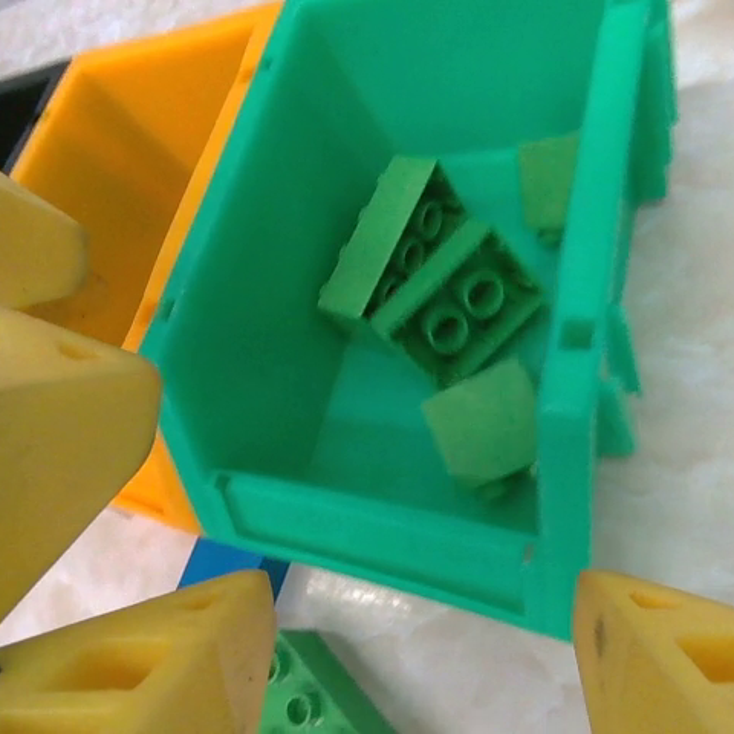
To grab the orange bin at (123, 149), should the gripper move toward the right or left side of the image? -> Left.
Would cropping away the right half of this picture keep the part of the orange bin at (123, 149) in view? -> Yes.
